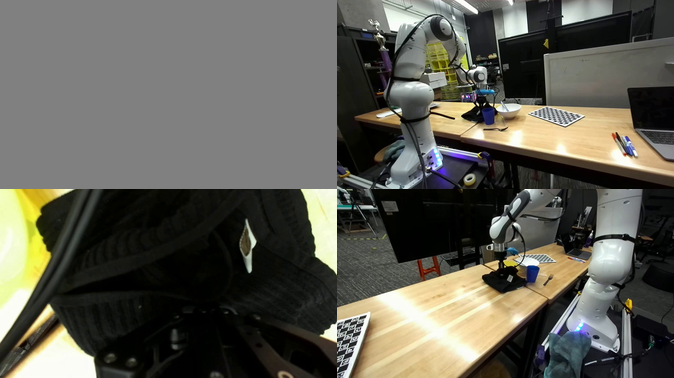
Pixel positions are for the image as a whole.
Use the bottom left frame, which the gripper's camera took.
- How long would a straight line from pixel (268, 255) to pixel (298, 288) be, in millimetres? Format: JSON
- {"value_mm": 36}
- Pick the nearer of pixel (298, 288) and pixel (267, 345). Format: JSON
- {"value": "pixel (267, 345)"}
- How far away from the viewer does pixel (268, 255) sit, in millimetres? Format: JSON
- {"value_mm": 165}
